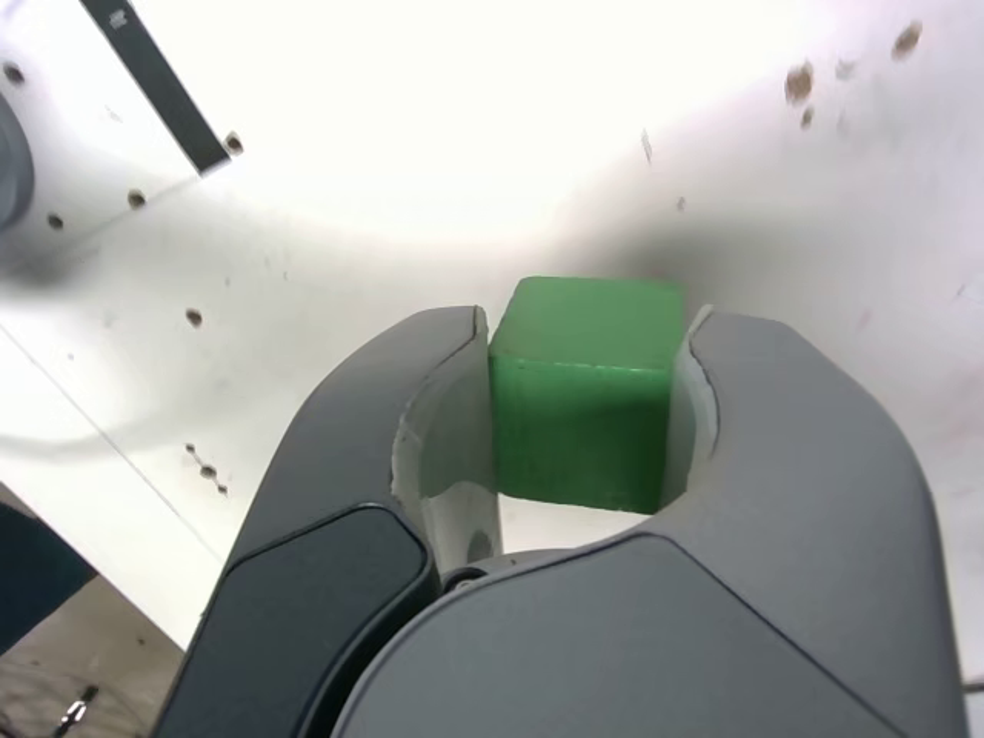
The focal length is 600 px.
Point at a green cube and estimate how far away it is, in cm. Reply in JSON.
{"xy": [592, 452], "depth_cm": 12.0}
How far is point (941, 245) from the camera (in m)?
0.275
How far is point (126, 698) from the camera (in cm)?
183.0
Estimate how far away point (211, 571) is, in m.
0.456
